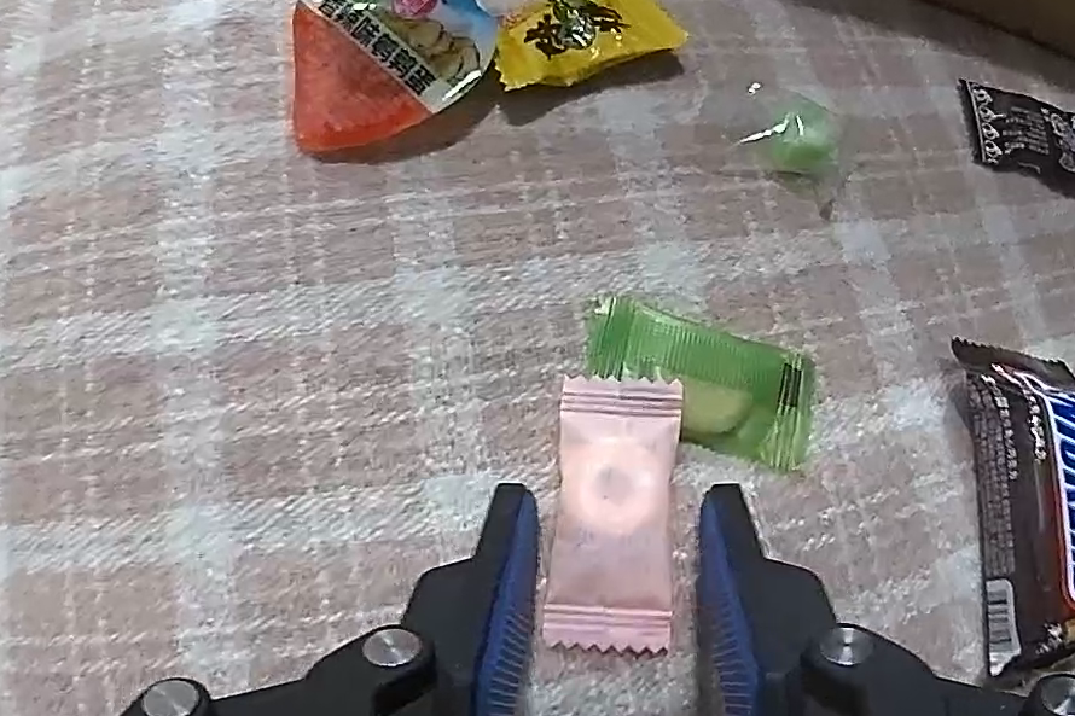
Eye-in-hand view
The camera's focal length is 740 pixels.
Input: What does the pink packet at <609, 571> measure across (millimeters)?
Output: 19 mm
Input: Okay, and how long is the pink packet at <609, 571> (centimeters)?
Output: 5 cm
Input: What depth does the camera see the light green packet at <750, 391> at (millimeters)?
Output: 143 mm
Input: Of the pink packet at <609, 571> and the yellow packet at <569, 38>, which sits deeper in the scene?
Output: the yellow packet
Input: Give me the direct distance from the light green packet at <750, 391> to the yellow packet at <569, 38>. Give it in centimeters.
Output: 8 cm
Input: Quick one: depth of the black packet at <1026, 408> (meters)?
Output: 0.14 m
